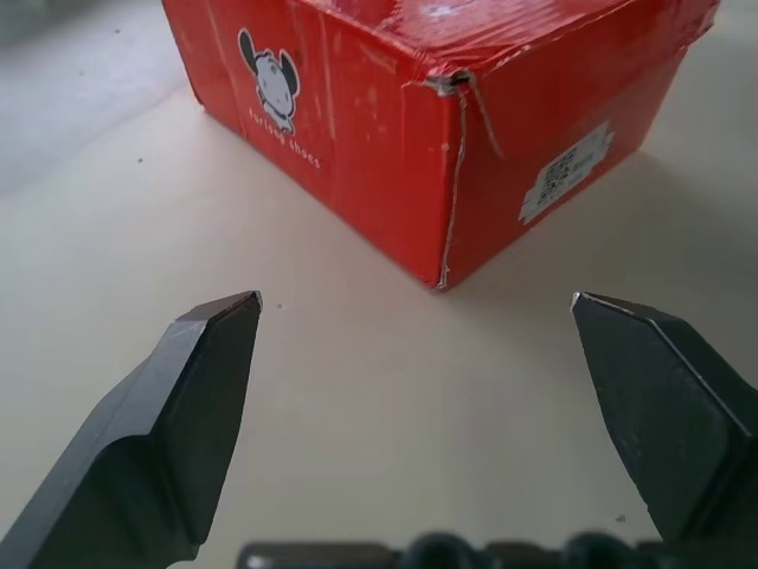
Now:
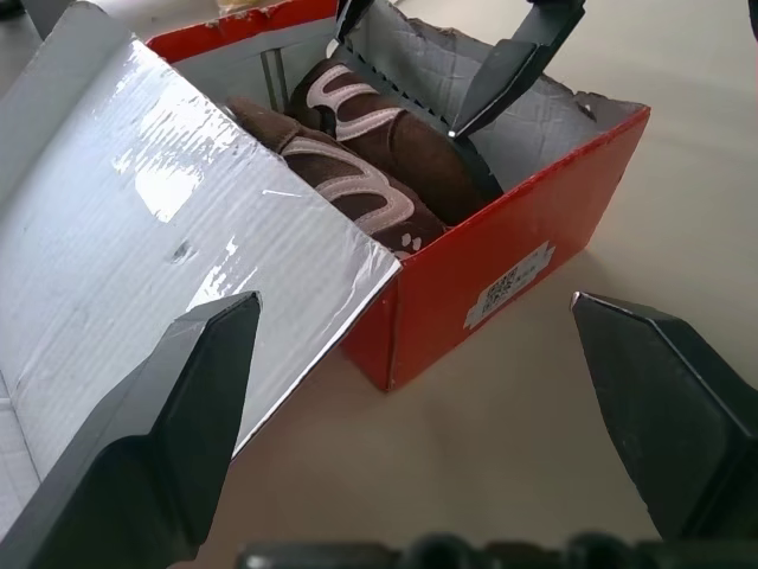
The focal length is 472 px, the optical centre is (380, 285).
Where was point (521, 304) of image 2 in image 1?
[576, 203]
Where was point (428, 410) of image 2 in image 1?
[486, 308]
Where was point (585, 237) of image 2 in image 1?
[642, 132]
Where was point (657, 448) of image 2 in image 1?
on the gripper
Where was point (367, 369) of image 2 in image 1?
[415, 266]
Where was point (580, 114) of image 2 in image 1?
out of view
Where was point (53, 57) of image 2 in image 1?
out of view
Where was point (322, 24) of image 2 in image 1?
out of view
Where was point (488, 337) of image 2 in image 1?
[544, 236]
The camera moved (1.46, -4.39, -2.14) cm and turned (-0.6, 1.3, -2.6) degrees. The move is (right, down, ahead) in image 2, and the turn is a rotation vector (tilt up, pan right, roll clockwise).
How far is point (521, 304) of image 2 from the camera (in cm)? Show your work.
Match in image 1: (576, 203)
Lens distortion: small
Without the rotation = (576, 203) rotated by (0.6, -1.3, 2.6) degrees = (567, 207)
Disparity in y = 207 - 304 = -97 px
Pixels from centre = 207 - 285 = -78 px
Depth = (focal length × move down - pixels from centre × move ahead) / disparity = (472 × (-4.39) - (-78) × (-2.14)) / (-97) = (-2072.08 - 166.92) / (-97) = -2239 / (-97) = 23.1 cm
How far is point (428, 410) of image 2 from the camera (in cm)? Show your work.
Match in image 1: (486, 308)
Lens distortion: small
Without the rotation = (486, 308) rotated by (0.6, -1.3, 2.6) degrees = (474, 307)
Disparity in y = 307 - 410 = -103 px
Pixels from centre = 307 - 285 = 22 px
Depth = (focal length × move down - pixels from centre × move ahead) / disparity = (472 × (-4.39) - 22 × (-2.14)) / (-103) = (-2072.08 - (-47.08)) / (-103) = -2025 / (-103) = 19.7 cm
